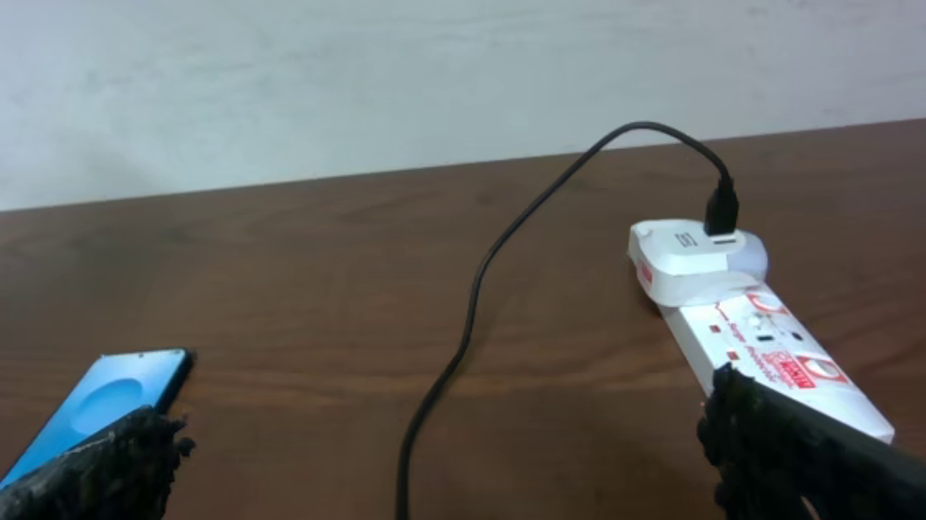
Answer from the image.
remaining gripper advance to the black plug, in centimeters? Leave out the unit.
23.0
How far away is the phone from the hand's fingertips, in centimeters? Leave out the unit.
33.0
